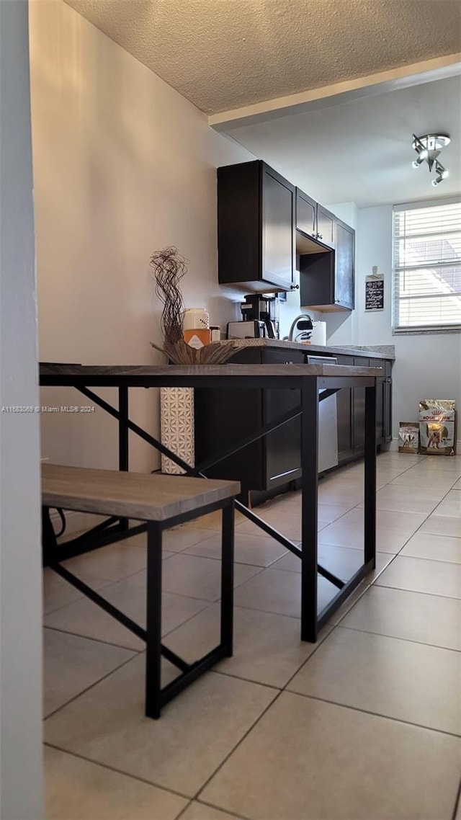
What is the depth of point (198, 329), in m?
2.994
